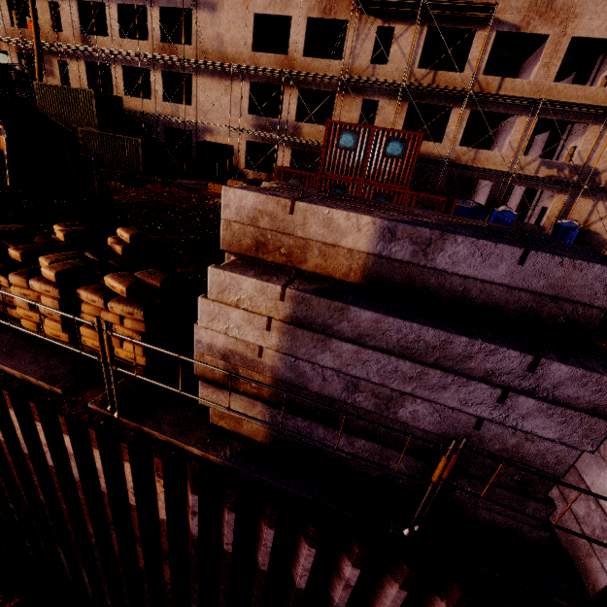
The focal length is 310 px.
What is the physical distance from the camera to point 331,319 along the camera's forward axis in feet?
10.1

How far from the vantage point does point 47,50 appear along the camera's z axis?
28239 millimetres

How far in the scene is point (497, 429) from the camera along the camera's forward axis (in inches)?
116

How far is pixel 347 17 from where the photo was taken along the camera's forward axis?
2059cm

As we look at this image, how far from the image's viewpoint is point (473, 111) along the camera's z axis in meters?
23.3

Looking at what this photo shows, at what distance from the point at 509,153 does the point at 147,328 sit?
24.7m

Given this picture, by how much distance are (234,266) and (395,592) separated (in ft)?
12.7

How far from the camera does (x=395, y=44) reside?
66.5 feet

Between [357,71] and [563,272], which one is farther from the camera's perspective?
[357,71]

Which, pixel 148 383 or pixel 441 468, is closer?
pixel 441 468

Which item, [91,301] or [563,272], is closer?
[563,272]

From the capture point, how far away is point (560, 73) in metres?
24.6

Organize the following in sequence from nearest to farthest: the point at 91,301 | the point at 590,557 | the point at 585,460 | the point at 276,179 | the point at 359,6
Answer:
the point at 590,557 < the point at 585,460 < the point at 91,301 < the point at 276,179 < the point at 359,6

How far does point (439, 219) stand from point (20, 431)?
21.5 ft

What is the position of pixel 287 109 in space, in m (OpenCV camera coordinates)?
(-1.15, -14.61, 23.50)

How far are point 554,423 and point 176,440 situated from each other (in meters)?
4.06

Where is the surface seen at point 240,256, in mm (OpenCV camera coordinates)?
(-760, -564, 3773)

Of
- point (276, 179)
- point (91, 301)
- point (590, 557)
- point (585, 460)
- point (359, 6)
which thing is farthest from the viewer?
point (359, 6)

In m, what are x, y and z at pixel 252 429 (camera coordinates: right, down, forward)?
(-0.66, 1.64, 4.02)

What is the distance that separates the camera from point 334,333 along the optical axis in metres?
3.14

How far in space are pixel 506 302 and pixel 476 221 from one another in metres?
1.61

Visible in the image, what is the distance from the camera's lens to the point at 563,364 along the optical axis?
8.42 ft

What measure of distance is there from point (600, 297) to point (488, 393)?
1348 mm
